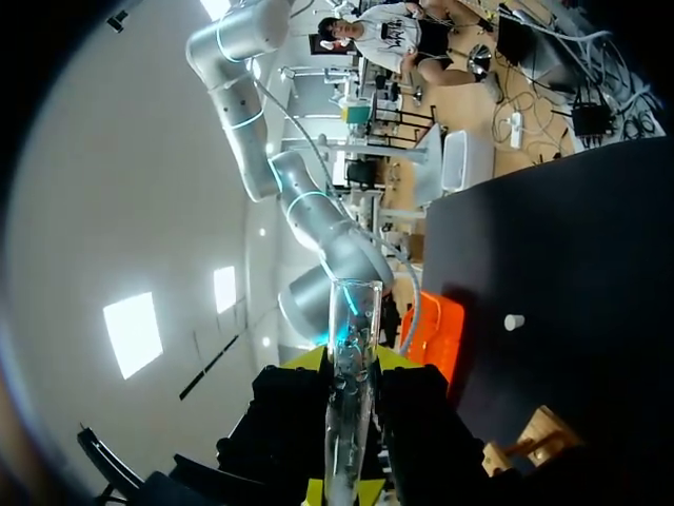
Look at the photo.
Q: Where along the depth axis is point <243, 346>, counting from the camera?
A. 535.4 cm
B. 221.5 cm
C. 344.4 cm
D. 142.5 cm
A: C
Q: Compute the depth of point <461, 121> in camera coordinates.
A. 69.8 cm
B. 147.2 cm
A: B
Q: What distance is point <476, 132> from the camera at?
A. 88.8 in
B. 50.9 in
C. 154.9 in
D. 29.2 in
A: B
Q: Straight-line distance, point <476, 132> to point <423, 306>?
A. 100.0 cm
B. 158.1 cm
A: B
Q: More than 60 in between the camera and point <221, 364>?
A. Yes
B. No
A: A
